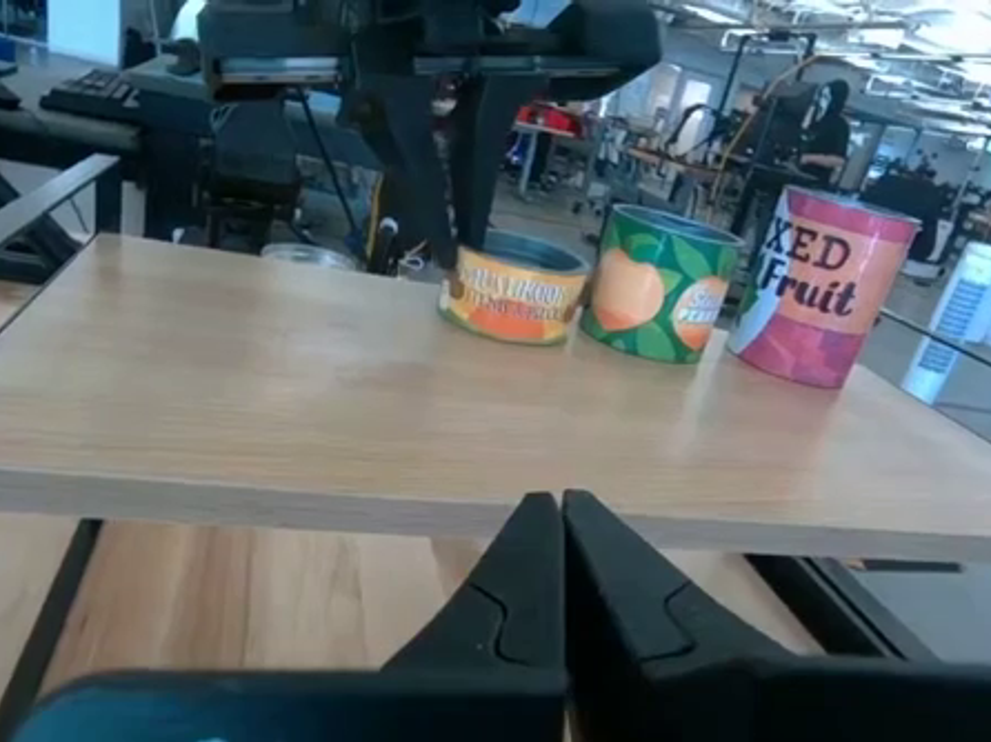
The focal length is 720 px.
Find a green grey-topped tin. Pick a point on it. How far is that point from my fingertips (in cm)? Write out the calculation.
Where the fingertips would meet: at (544, 529), depth: about 10.9 cm
Green grey-topped tin: at (669, 258), depth: about 33.2 cm
Forward = object depth - fingertip depth = 33.2 - 10.9 = 22.3 cm
Right of the fingertips: about 8.0 cm
Down from the fingertips: about -8.7 cm
Distance = sqrt(forward^2 + right^2 + down^2) = sqrt(22.3^2 + 8.0^2 + (-8.7)^2) = 25.2 cm
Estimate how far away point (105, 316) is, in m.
0.257
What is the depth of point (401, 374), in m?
0.267
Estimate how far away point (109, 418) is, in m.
0.199
